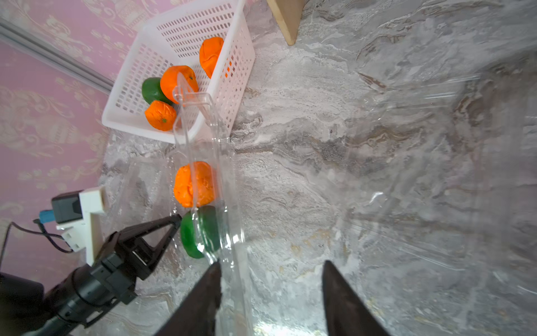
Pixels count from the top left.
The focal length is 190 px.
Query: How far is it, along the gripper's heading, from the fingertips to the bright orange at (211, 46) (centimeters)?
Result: about 37.1 centimeters
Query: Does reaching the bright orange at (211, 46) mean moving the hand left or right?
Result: left
